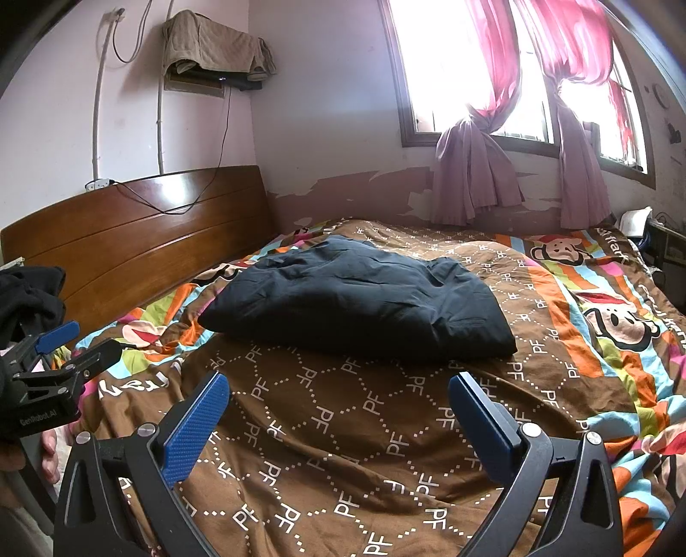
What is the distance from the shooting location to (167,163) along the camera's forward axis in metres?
0.89

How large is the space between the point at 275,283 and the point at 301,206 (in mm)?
1188

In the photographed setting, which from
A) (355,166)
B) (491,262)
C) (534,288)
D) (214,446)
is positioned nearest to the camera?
(214,446)

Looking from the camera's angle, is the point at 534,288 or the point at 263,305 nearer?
the point at 263,305

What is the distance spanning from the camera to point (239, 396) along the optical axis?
349 millimetres

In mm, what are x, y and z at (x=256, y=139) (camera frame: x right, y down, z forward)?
(-521, -1013, 1391)

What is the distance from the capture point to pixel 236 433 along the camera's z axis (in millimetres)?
331

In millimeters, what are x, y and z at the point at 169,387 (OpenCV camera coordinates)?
(-281, 148, 352)

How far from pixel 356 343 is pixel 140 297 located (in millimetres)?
853

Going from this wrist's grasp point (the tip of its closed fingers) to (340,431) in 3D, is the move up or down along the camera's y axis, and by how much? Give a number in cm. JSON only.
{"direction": "down", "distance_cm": 13.5}

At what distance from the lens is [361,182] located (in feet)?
4.38

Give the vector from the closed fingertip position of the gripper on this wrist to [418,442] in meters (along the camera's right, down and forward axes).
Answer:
(0.099, 0.145, 0.156)

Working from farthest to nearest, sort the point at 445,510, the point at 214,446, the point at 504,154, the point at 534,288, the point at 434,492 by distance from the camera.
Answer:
the point at 504,154, the point at 534,288, the point at 214,446, the point at 434,492, the point at 445,510

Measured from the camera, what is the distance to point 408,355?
1.209 ft

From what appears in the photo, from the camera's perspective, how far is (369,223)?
111.7 centimetres

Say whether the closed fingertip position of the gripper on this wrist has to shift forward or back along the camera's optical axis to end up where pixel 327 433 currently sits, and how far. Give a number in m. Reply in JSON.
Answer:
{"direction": "forward", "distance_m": 0.182}

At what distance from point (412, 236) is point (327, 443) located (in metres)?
0.96

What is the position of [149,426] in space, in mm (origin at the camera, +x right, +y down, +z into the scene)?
(-65, 44, 65)

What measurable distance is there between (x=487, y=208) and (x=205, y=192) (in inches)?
53.86

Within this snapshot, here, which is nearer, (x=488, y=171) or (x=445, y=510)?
(x=445, y=510)

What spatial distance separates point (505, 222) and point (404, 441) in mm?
1257

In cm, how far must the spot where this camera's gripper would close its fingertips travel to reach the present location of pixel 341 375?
25.8

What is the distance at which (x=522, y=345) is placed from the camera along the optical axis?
1.106 ft

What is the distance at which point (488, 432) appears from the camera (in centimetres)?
7.3

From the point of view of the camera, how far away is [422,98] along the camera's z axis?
1.03m

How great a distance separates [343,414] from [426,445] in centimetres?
11.8

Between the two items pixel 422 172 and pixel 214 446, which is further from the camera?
pixel 422 172
